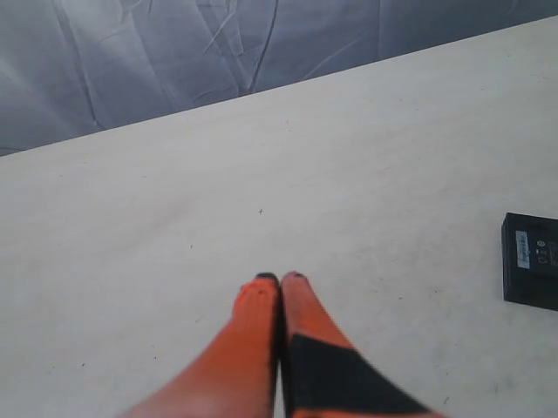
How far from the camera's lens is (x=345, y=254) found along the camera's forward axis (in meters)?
0.421

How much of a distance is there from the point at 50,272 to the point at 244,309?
16.76 inches

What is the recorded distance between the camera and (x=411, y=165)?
19.57 inches

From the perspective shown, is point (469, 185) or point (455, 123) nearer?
point (469, 185)

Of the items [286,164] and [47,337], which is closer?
[47,337]

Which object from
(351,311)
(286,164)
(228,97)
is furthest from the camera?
(228,97)

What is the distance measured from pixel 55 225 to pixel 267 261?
0.254 m

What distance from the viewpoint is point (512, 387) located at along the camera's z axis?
32.4 centimetres

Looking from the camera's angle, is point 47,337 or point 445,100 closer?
point 47,337

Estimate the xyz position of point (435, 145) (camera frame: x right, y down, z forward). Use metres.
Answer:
(0.189, -0.053, 0.516)

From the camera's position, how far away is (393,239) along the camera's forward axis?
0.427 m

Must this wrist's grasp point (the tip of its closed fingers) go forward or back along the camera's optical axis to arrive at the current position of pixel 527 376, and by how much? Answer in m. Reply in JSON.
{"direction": "forward", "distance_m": 0.208}

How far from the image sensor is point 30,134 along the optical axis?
2.340 feet

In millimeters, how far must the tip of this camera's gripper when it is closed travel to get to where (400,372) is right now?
264

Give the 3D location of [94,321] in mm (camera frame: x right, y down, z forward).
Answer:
(-169, 122, 402)

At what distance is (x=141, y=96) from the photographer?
2.434 feet

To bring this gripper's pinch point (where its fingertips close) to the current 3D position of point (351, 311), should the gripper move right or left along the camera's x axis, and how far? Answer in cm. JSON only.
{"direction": "right", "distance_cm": 6.4}

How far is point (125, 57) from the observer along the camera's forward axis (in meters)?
0.690

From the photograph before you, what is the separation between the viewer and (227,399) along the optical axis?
0.205 feet

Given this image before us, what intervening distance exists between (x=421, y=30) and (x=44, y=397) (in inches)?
30.39

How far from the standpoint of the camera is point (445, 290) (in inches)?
15.12

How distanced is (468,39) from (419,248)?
0.421m

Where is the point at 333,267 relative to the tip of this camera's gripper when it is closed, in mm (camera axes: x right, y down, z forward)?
(52, 43, 293)

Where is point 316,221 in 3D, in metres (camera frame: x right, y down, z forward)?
(0.042, 0.034, 0.454)

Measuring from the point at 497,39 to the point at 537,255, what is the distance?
427mm

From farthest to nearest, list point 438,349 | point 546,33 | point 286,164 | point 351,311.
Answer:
point 546,33 > point 286,164 > point 351,311 > point 438,349

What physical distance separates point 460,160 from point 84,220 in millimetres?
436
